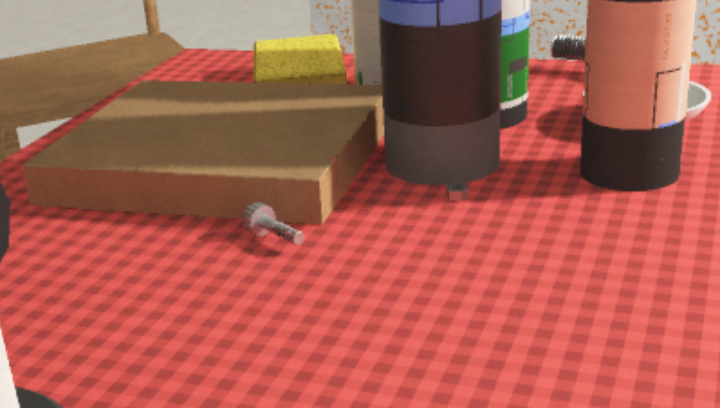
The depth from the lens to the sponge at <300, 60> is 857 mm.
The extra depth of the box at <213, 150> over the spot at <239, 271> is 93 mm.
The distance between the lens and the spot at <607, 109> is 635 mm.
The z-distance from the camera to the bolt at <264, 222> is 608 mm.
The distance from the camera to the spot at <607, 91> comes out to 631 mm.
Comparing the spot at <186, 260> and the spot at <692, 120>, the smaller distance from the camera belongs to the spot at <186, 260>.
